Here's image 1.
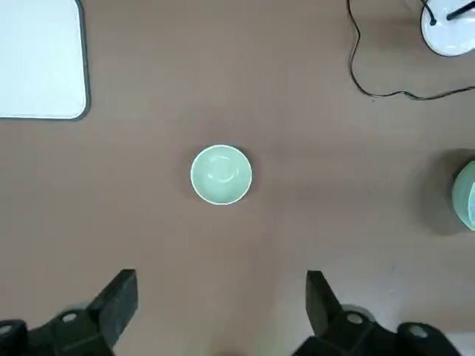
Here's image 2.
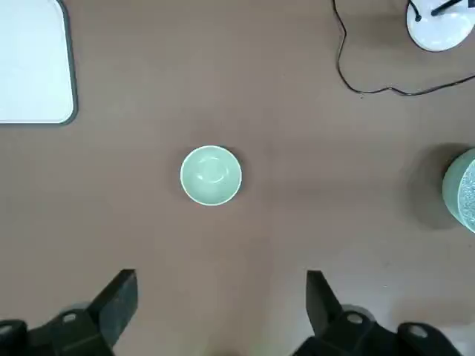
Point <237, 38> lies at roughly 0.568 m from the camera.
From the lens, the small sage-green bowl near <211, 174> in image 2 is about 0.599 m away.
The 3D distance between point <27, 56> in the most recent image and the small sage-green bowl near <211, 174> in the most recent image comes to 0.422 m.
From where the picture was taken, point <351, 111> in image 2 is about 0.605 m away.
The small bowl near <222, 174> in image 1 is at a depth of 0.601 m.
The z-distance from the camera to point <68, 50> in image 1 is 0.559 m.
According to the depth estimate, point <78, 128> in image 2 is 0.590 m from the camera.
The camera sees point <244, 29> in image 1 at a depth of 0.565 m.
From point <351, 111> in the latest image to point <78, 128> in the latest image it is 0.570 m.
